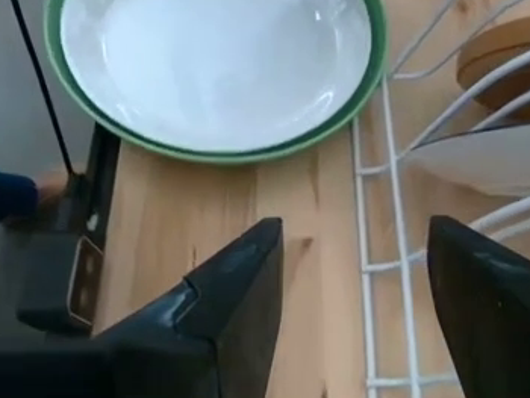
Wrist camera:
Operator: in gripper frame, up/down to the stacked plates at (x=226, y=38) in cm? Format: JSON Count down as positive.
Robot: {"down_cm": -0.8}
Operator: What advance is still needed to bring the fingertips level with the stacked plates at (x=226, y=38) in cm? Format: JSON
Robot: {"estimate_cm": 30.9}
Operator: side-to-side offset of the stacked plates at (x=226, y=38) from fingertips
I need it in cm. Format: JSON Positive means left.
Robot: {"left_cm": 8.1}
